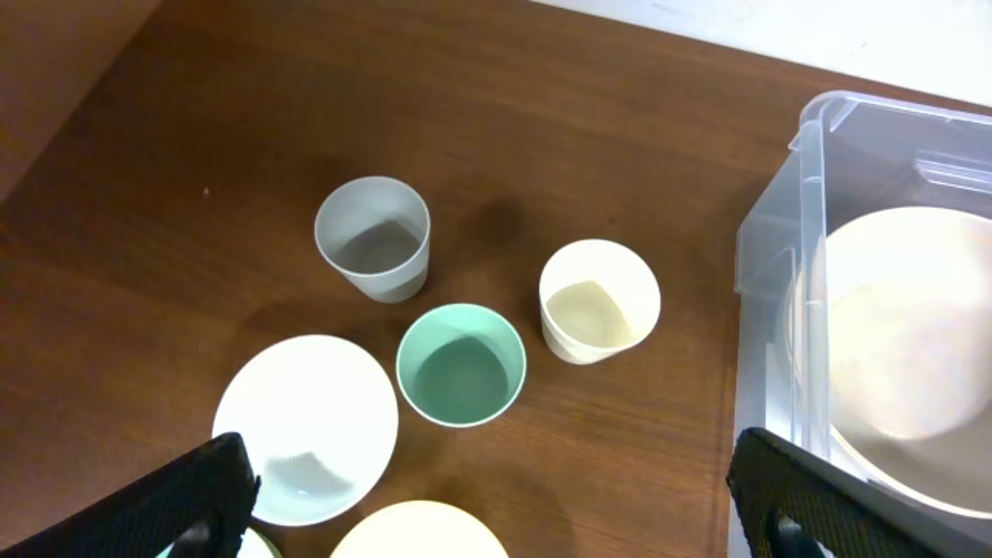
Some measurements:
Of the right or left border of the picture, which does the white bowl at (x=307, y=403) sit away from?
right
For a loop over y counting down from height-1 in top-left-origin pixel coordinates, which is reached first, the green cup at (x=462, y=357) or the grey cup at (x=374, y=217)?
the green cup
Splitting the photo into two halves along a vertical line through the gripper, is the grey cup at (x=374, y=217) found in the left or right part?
left
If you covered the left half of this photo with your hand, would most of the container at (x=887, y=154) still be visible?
yes
